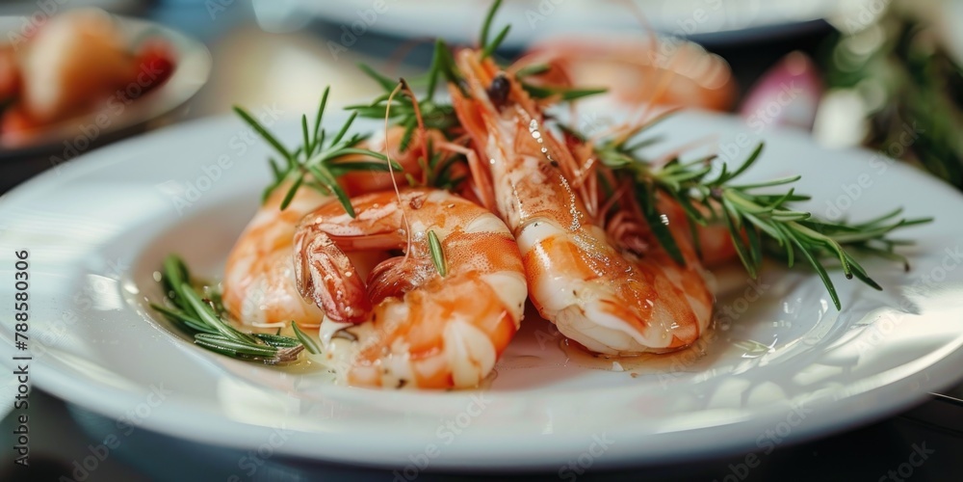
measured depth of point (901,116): 0.469 metres
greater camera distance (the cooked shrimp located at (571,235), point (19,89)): point (19,89)
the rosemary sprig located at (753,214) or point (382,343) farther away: the rosemary sprig located at (753,214)
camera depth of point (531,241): 0.304 metres
